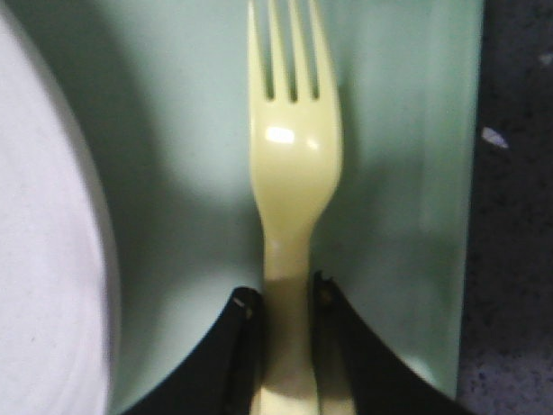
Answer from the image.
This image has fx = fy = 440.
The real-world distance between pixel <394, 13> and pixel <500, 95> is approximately 1.3 inches.
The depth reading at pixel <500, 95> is 4.4 inches.
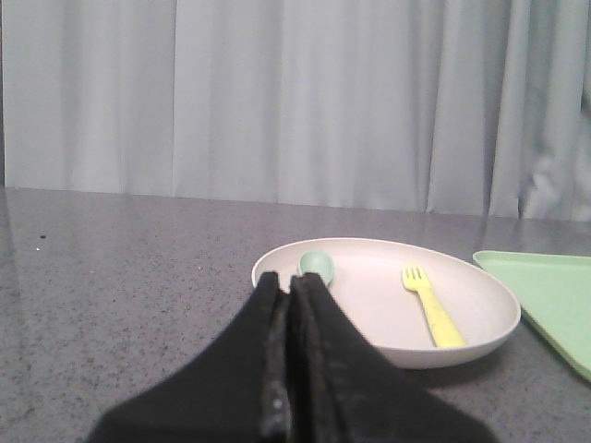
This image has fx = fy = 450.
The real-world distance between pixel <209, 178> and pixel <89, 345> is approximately 18.8 inches.
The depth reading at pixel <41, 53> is 29.2 inches.
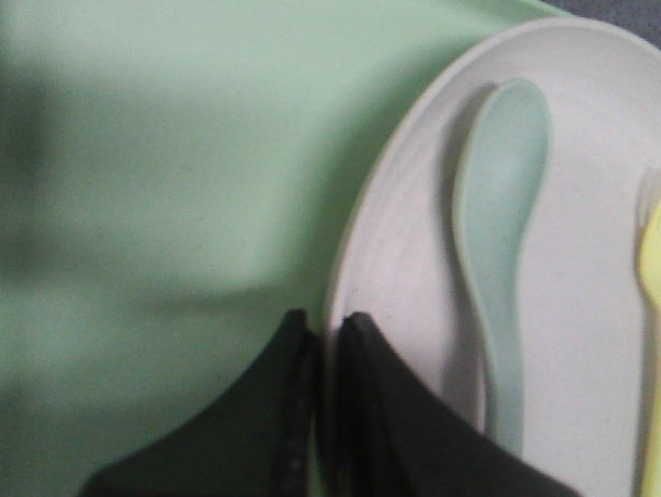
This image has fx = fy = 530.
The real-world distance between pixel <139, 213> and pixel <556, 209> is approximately 5.7 inches.
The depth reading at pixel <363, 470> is 3.6 inches.
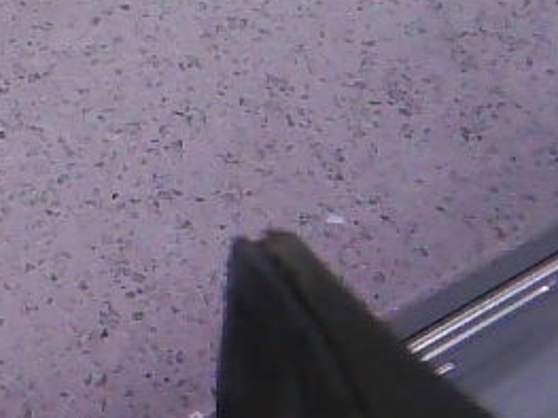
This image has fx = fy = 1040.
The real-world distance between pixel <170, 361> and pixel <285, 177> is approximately 2.6 inches.
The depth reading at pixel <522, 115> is 13.4 inches.
